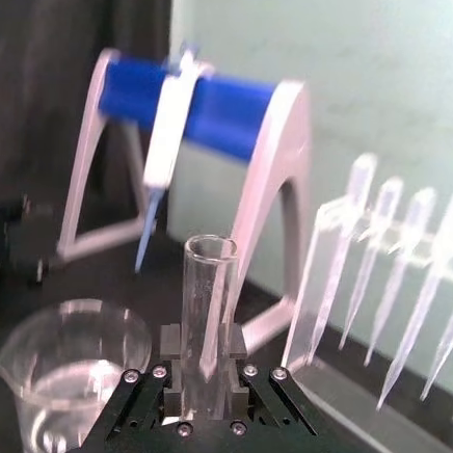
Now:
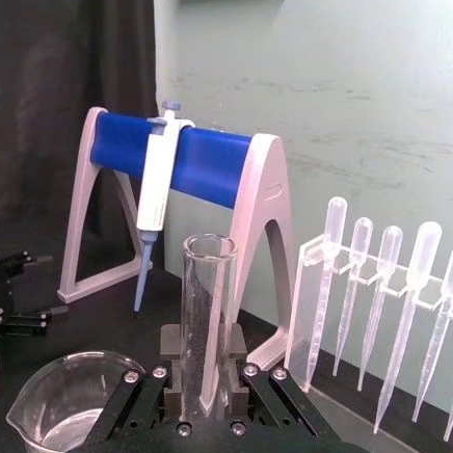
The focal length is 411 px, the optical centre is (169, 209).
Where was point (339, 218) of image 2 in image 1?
[364, 179]
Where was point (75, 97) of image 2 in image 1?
[85, 49]
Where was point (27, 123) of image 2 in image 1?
[34, 73]
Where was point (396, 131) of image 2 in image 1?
[422, 103]
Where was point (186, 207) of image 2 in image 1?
[193, 174]
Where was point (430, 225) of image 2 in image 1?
out of view
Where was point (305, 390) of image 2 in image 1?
[309, 360]
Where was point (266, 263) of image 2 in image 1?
[271, 236]
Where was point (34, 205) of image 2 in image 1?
[37, 160]
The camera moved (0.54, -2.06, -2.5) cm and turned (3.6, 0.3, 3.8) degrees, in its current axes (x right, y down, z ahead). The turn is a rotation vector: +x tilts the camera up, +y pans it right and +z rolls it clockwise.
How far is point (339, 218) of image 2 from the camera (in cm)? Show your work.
Match in image 1: (364, 179)
Lens distortion: small
Without the rotation = (364, 179) rotated by (-3.6, -0.3, -3.8) degrees = (359, 192)
Parallax in y = 192 - 218 = -26 px
Pixels from centre = 192 - 209 = -17 px
Depth = (focal length * move down - pixels from centre * move ahead) / parallax = (411 * (-2.06) - (-17) * (-2.5)) / (-26) = (-846.66 - 42.5) / (-26) = -889.16 / (-26) = 34.2 cm
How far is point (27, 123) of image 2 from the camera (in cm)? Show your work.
Match in image 1: (34, 73)
Lens distortion: small
Without the rotation = (34, 73) rotated by (-3.6, -0.3, -3.8) degrees = (26, 110)
Parallax in y = 110 - 123 = -13 px
Pixels from centre = 110 - 209 = -99 px
Depth = (focal length * move down - pixels from centre * move ahead) / parallax = (411 * (-2.06) - (-99) * (-2.5)) / (-13) = (-846.66 - 247.5) / (-13) = -1094.16 / (-13) = 84.2 cm
